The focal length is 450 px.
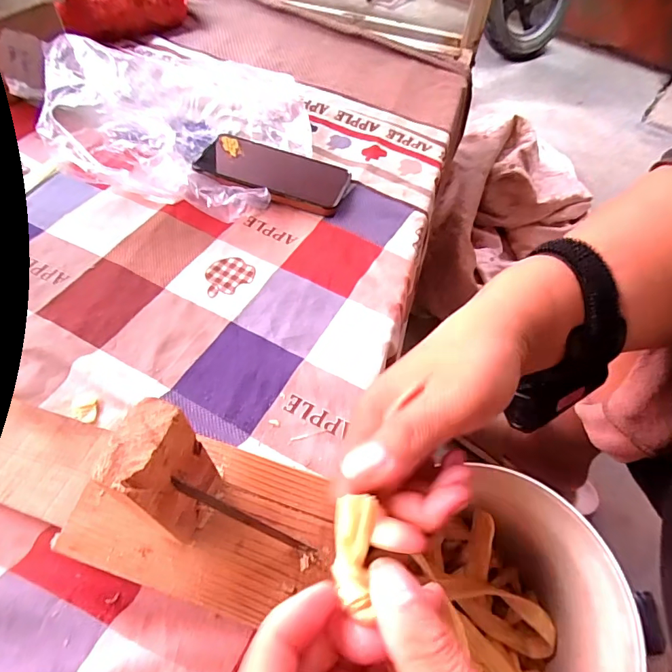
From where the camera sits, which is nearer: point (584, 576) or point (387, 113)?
point (584, 576)

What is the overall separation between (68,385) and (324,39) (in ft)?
2.140

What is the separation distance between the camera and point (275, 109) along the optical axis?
0.552m

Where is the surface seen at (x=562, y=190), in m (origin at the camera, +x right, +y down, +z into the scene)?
(0.470, -0.302, 0.929)

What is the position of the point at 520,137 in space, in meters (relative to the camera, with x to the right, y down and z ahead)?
(0.371, -0.400, 0.900)

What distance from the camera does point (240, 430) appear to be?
1.093 ft

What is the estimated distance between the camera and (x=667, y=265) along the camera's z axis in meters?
0.232

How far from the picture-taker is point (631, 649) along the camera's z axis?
37.7 centimetres

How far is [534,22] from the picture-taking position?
156.3 cm

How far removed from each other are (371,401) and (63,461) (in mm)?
217

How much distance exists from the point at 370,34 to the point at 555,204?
0.474m

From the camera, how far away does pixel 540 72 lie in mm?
1529

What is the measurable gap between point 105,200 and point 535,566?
2.089 feet

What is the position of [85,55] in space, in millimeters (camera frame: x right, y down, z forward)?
(-270, -303, 483)

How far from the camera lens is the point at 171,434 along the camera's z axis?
200 millimetres

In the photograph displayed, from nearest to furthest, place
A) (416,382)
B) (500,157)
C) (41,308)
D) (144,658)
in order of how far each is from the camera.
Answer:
(416,382)
(144,658)
(41,308)
(500,157)

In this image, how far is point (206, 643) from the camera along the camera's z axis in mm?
252

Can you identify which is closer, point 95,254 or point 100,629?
point 100,629

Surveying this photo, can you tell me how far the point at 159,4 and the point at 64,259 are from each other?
48.3 centimetres

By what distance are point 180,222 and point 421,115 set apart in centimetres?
36.3

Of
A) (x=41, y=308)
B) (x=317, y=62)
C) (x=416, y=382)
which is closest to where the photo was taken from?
(x=416, y=382)

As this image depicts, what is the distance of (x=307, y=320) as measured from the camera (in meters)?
0.398
